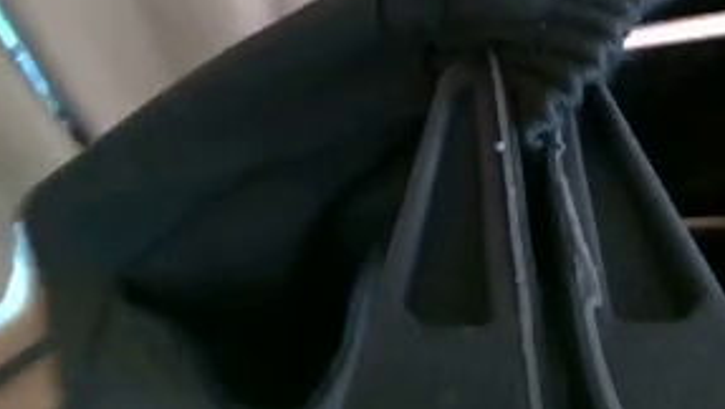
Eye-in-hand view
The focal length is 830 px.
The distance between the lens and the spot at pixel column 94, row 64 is 909mm.
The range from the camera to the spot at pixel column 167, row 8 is 969mm.
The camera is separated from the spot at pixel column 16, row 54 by 804mm.
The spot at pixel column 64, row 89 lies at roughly 885mm from the camera.
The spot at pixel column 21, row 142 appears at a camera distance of 925mm.
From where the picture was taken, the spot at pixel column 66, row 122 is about 934mm away.
